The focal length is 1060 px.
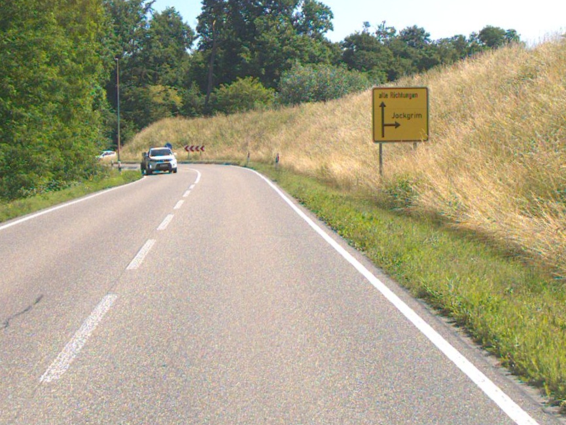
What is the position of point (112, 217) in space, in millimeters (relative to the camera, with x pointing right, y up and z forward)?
(-3416, -100, 21126)

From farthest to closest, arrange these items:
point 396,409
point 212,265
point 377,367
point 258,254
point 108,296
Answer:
point 258,254 > point 212,265 > point 108,296 > point 377,367 > point 396,409

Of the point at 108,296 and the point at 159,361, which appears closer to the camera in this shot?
the point at 159,361

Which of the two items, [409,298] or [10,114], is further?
[10,114]

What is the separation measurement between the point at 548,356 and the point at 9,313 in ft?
15.7

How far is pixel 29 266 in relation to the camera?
12723 millimetres

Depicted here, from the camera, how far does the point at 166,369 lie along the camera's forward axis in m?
7.20

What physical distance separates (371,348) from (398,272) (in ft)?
14.8

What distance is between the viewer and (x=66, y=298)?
1014 centimetres

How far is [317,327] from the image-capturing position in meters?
8.77

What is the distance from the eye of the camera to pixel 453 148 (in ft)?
75.4

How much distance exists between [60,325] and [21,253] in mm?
5757

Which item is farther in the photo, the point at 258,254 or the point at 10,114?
the point at 10,114

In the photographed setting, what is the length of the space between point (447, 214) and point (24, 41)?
19135mm

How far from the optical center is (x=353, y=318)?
30.6 feet

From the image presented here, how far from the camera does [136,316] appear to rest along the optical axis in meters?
9.28

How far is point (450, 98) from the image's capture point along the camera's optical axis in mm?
37279

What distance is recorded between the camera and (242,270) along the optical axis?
12.5 m

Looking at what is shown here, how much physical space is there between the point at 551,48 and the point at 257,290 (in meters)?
21.8

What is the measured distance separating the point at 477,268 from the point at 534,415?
228 inches

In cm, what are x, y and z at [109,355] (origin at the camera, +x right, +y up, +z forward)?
(-123, -96, 752)

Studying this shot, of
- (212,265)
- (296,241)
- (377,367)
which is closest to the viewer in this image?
(377,367)

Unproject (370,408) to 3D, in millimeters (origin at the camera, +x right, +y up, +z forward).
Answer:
(505, -1077, 6206)
